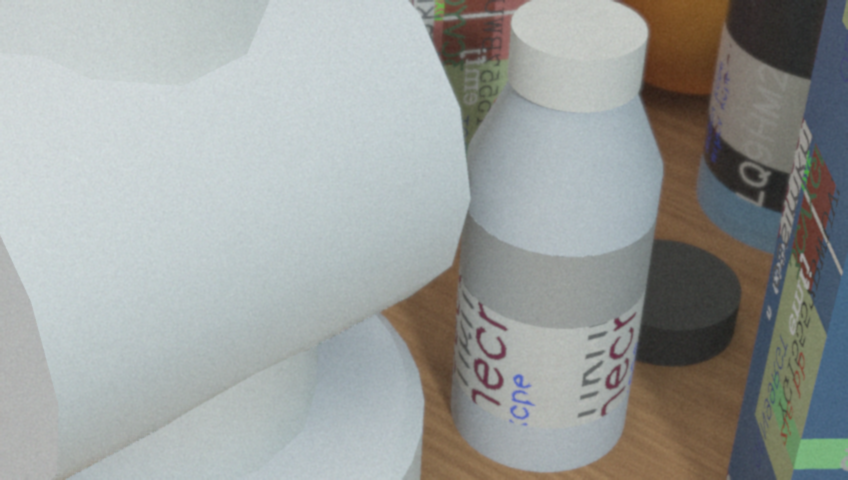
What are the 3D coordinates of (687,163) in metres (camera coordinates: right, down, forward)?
(0.086, -0.025, 0.507)

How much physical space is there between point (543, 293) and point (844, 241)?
78 millimetres

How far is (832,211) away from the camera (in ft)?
1.013

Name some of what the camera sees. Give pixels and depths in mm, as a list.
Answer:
- bottle (556, 241): 348 mm

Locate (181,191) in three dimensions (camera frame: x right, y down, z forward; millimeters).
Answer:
(-44, -9, 280)

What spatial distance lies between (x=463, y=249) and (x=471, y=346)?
0.082 feet

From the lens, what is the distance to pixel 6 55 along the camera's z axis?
27.8 centimetres

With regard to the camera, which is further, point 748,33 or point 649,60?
point 649,60

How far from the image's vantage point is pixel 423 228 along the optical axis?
1.051ft

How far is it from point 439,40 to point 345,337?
0.113 meters

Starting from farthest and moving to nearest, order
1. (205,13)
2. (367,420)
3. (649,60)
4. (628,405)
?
1. (649,60)
2. (628,405)
3. (367,420)
4. (205,13)

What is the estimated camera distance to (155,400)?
292 millimetres

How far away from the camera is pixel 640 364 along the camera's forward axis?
425 mm

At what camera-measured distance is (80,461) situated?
0.943 ft

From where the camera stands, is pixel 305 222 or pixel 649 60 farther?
pixel 649 60

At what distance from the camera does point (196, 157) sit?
0.282m

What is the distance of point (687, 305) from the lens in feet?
1.395

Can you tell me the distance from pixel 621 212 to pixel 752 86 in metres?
0.118
